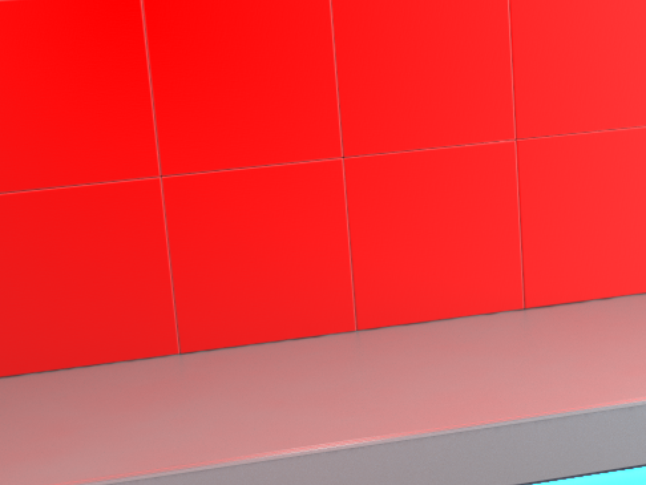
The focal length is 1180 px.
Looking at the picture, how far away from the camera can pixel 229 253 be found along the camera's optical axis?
3252mm

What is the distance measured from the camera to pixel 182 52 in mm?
3118

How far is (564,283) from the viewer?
11.3 feet

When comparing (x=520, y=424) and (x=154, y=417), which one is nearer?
(x=520, y=424)

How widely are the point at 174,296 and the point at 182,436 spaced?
0.63 metres

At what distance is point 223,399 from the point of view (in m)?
2.91

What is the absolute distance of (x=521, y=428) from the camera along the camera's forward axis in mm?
2624

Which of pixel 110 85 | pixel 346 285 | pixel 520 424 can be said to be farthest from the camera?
pixel 346 285

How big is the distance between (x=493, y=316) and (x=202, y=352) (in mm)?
835

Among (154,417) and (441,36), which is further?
(441,36)

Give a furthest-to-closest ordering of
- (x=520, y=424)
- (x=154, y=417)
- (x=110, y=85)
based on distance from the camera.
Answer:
(x=110, y=85) → (x=154, y=417) → (x=520, y=424)

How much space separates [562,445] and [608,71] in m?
1.19

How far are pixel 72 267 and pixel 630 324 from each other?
1.52 m

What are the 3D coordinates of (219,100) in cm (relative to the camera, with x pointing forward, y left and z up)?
(316, 28, 38)

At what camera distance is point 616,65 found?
10.9 feet

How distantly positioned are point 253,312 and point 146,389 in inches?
16.3

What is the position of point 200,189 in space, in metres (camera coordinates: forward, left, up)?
(3.20, 0.33, 0.14)

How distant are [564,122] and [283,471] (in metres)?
1.38

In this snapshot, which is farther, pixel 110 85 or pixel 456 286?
pixel 456 286

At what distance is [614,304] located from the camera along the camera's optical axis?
3.40 metres

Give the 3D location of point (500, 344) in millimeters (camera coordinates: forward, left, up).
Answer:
(3139, -473, -272)

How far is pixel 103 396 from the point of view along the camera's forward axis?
3.00 metres

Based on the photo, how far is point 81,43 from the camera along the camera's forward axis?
121 inches
